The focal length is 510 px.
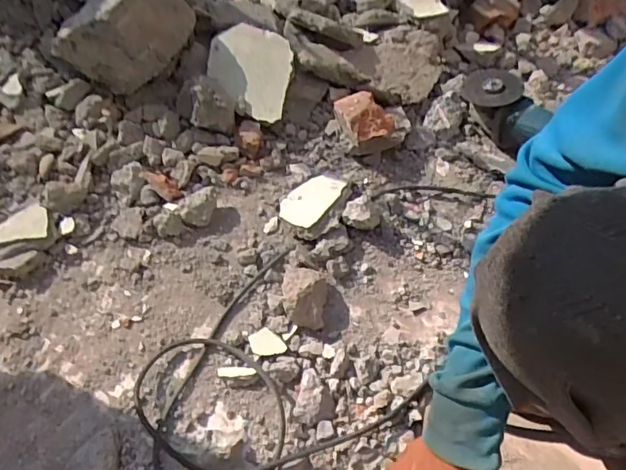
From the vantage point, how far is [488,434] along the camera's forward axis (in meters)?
0.390

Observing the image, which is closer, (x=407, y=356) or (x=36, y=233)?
(x=407, y=356)

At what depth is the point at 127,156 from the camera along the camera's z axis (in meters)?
0.742

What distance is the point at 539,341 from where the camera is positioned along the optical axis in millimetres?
219

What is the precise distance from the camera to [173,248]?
0.692m

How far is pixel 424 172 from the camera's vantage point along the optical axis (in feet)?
2.490

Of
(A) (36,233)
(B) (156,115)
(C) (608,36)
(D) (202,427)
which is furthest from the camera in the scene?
(C) (608,36)

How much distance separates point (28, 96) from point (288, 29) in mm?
433

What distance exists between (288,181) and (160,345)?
0.292 m

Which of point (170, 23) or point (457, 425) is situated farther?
point (170, 23)

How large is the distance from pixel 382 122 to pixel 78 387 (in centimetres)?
53.2

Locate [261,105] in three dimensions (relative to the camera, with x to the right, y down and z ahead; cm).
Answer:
(-7.8, -19.7, 76.9)

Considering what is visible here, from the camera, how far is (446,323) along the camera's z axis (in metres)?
0.627

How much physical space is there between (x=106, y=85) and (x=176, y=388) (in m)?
0.499

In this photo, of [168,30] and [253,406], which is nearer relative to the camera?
[253,406]

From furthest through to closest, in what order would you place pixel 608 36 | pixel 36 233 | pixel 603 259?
pixel 608 36 → pixel 36 233 → pixel 603 259

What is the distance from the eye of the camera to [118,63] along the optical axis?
2.494 feet

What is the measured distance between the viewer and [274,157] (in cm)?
75.7

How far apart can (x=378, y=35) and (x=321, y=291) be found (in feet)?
1.570

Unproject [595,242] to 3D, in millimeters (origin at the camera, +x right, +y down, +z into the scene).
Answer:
(117, 3, 210)

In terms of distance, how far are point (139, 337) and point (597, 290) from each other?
0.545 metres

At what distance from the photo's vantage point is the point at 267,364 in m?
0.593

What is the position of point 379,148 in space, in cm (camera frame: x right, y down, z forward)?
(9.8, -12.8, 74.9)
